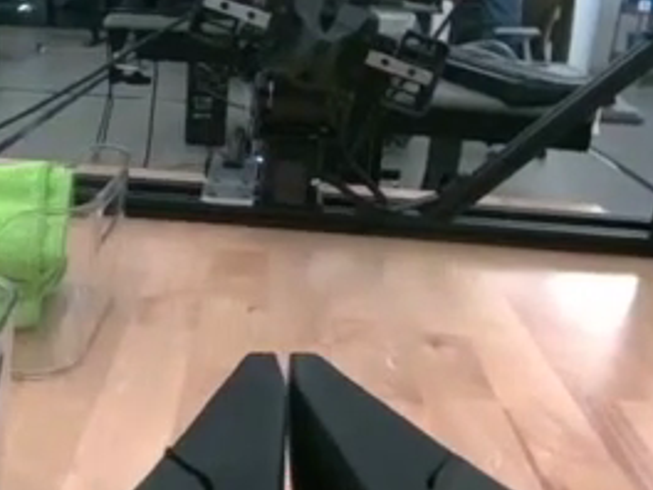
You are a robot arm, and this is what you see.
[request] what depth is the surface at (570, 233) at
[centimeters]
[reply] Maybe 78.7 centimeters.
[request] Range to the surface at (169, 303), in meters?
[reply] 0.575 meters or so.
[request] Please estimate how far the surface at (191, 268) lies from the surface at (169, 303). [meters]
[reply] Looks like 0.072 meters.
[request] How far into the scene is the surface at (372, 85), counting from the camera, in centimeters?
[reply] Somewhere near 59.8 centimeters.
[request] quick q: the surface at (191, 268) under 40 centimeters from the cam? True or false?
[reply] false
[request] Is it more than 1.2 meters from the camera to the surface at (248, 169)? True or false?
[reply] false
